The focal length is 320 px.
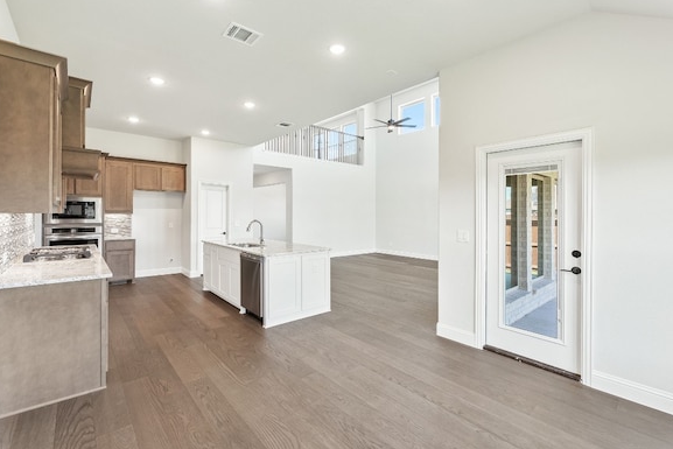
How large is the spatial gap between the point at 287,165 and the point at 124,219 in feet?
13.6

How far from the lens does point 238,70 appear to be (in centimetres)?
356

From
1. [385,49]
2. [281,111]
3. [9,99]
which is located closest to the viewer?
[9,99]

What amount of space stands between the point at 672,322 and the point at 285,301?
344cm

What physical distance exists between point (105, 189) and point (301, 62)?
184 inches

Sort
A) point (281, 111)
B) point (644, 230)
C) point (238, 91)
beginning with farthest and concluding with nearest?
point (281, 111) > point (238, 91) > point (644, 230)

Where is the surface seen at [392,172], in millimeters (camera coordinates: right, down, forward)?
(1779, -1702, 10235)

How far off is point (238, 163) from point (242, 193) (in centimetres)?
67

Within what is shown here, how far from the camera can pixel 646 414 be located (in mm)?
2271

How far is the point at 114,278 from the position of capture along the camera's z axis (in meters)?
5.80

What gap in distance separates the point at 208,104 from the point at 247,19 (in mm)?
2354

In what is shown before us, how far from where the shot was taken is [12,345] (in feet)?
7.13

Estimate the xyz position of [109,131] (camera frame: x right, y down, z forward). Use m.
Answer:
(-4.40, -1.81, 6.02)

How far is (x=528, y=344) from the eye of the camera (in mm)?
3010

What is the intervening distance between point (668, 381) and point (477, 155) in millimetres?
2203

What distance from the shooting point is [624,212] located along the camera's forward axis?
244 centimetres

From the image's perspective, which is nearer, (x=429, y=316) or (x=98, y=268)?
(x=98, y=268)

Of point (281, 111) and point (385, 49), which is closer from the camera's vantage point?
point (385, 49)

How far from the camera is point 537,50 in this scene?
9.28 ft

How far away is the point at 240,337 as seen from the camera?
3.54 m

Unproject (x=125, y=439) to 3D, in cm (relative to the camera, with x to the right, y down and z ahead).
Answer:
(-129, 131, 197)

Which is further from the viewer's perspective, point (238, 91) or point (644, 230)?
point (238, 91)

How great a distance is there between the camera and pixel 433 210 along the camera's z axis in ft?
29.8
